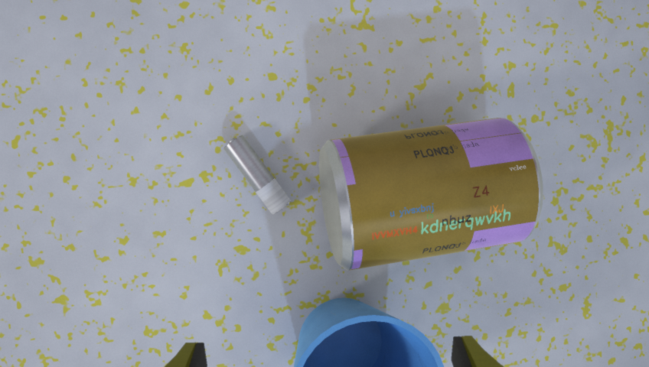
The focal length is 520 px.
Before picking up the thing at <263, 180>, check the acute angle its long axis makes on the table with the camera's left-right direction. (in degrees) 54°
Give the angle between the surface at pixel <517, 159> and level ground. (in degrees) 21°
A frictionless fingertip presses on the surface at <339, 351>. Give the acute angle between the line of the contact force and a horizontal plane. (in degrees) 90°
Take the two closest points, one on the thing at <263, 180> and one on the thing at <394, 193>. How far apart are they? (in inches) 0.8 inches
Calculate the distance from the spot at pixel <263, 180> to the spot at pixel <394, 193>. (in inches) 3.4 inches
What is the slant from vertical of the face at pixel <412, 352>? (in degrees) 9°
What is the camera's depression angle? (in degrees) 81°
